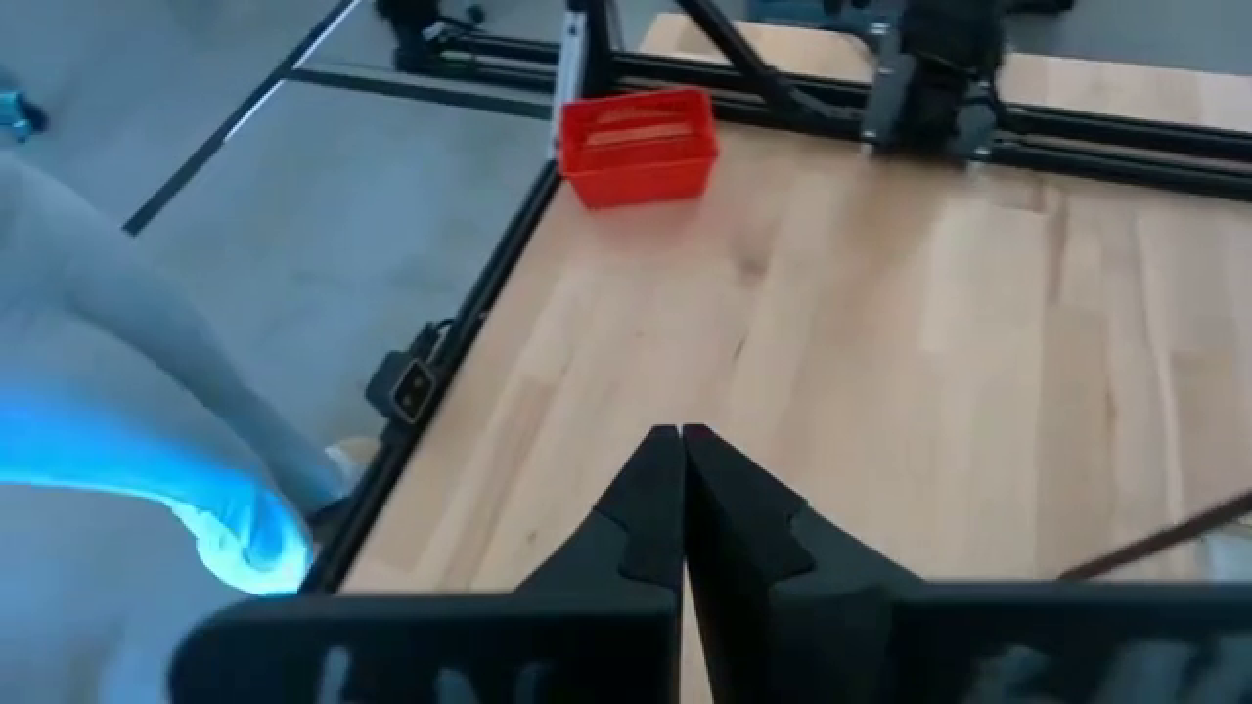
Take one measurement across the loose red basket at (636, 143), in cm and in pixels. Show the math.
Real span ≈ 12.0 cm
Edges: (631, 95), (643, 203)
Apparent span = √((643 - 631)² + (203 - 95)²) = 109 px
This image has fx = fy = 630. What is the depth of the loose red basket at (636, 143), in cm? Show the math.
Depth = focal length × real span / apparent span = 630 × 12.0 / 109 = 69.4 cm
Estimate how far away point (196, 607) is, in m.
1.36
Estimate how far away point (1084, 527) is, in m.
0.45
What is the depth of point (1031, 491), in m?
0.47
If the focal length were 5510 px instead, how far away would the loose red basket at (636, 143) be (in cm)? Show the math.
Depth = focal length × real span / apparent span = 5510 × 12.0 / 109 = 606.6 cm
